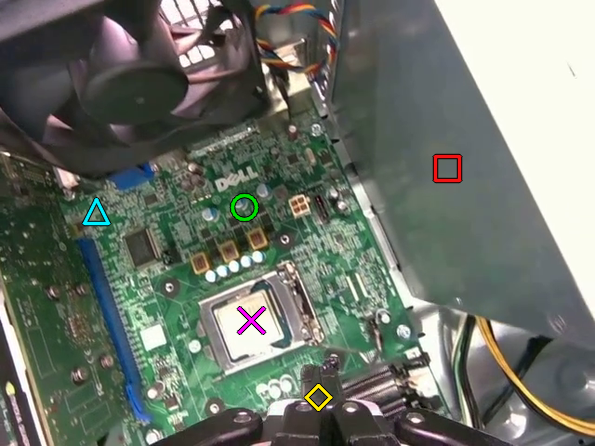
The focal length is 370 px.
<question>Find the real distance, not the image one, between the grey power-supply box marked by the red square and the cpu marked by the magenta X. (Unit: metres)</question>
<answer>0.141 metres</answer>
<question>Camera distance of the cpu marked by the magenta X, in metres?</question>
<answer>0.212 metres</answer>
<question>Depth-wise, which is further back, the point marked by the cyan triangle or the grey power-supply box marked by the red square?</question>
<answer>the point marked by the cyan triangle</answer>
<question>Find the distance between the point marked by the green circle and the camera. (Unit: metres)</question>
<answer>0.224 metres</answer>
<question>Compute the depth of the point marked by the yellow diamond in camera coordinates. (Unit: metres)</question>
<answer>0.123 metres</answer>
